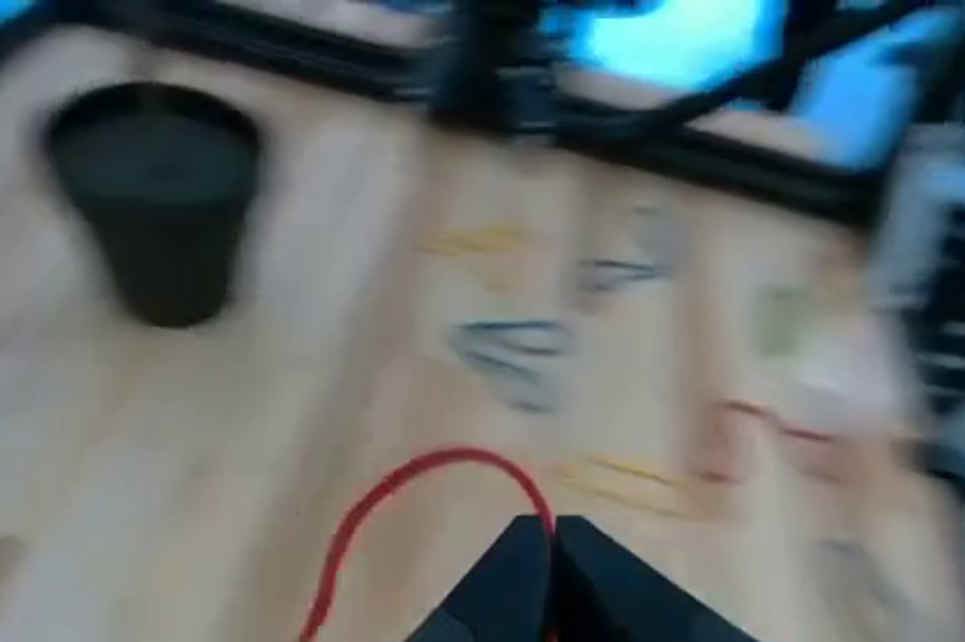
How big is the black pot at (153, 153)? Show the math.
True size ≈ 13.0 cm
Opposite edges: (117, 299), (169, 85)
Apparent size = sqrt((169 - 117)^2 + (299 - 85)^2) = 220 px
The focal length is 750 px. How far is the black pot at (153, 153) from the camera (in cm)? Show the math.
Distance from the camera = focal length * true size / apparent size = 750 * 13.0 / 220 = 44.3 cm
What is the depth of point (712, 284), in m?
0.589
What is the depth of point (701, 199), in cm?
67.4
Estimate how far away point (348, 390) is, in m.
0.439
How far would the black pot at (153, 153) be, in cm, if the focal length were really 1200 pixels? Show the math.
Distance from the camera = focal length * true size / apparent size = 1200 * 13.0 / 220 = 70.9 cm
